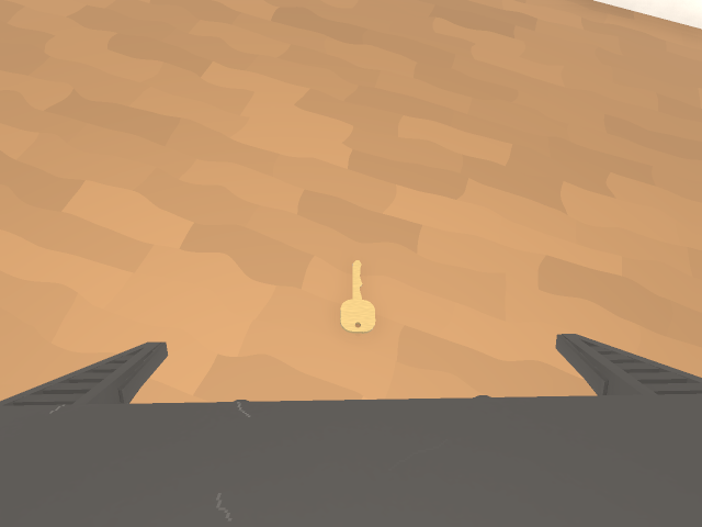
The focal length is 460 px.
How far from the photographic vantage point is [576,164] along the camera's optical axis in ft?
1.380

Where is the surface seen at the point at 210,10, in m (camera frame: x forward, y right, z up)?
(0.488, -0.151, 0.271)

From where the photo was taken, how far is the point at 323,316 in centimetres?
31.4

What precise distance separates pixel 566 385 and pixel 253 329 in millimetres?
213

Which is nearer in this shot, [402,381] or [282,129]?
[402,381]

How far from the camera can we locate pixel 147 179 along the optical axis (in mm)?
361

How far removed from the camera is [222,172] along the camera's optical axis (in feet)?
1.220

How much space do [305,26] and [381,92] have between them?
0.413 feet

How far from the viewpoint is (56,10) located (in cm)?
46.1

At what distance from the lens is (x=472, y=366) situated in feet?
1.005

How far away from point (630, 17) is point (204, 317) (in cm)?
62.7

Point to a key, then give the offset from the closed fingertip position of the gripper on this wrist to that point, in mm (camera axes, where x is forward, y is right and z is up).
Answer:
(357, 307), offset (198, 2, -10)

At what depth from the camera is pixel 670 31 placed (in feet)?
1.851

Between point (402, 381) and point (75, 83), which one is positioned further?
point (75, 83)

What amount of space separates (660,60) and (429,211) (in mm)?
383

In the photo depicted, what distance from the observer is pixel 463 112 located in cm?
44.3

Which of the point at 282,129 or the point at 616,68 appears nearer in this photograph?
the point at 282,129

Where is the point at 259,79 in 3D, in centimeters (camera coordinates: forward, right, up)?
(43.7, -8.8, 17.6)
